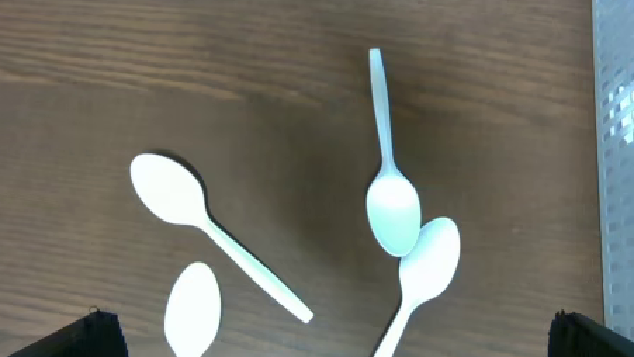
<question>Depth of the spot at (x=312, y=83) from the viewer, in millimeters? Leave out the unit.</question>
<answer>360</answer>
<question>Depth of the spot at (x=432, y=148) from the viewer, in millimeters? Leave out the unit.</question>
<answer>340</answer>
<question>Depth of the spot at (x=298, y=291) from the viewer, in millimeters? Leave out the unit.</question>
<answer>314</answer>
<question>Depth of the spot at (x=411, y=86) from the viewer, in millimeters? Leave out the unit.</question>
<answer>356</answer>
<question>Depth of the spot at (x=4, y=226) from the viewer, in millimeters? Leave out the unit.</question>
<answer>338</answer>
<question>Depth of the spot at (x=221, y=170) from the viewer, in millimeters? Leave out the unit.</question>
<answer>343</answer>
